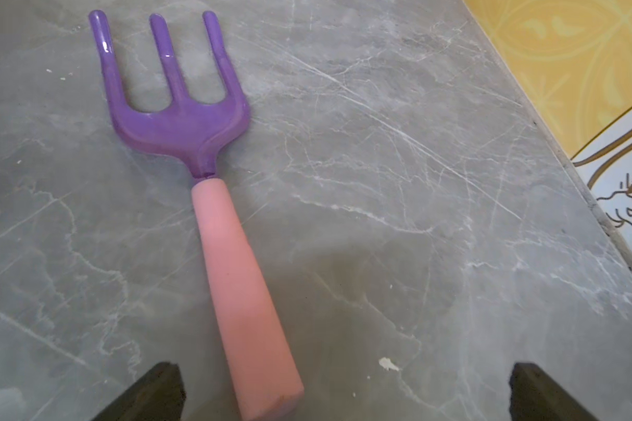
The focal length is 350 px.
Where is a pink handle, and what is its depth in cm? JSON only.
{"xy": [258, 354], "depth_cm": 14.4}
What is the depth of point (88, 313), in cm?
14.9
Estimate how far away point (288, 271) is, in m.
0.179
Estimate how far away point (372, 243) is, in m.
0.199
